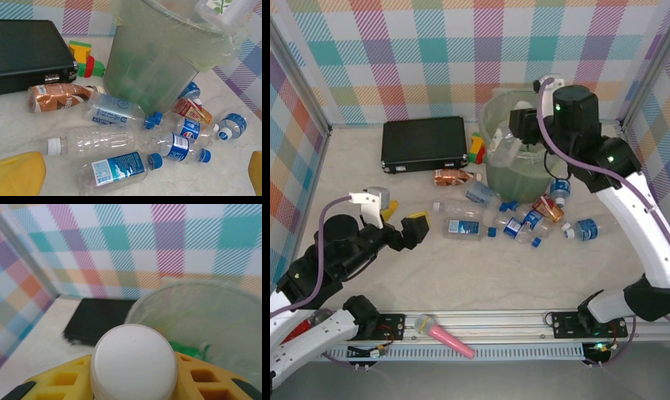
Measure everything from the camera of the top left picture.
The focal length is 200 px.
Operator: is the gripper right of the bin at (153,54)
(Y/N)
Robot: N
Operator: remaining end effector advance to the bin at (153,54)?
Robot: ~0.312 m
